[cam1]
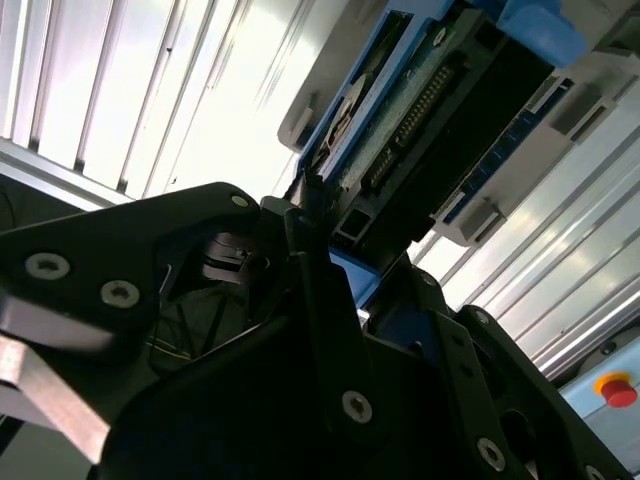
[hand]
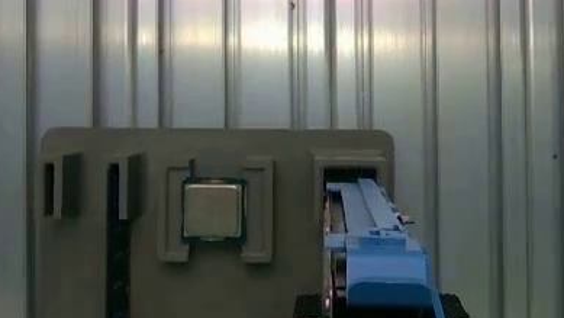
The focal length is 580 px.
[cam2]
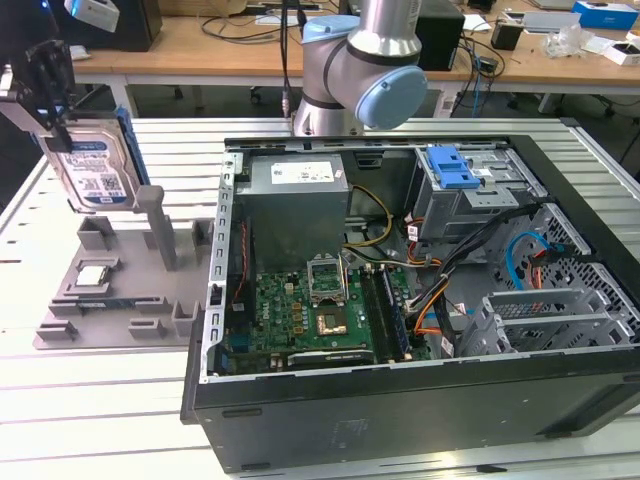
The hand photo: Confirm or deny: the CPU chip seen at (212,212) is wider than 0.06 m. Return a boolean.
false
